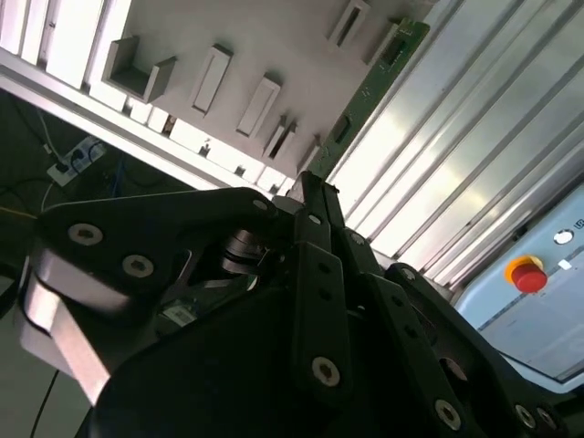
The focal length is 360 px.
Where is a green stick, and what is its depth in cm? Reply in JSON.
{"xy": [374, 87], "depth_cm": 16.5}
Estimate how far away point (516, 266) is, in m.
0.367
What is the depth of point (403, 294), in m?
0.101
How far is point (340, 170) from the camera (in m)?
0.360
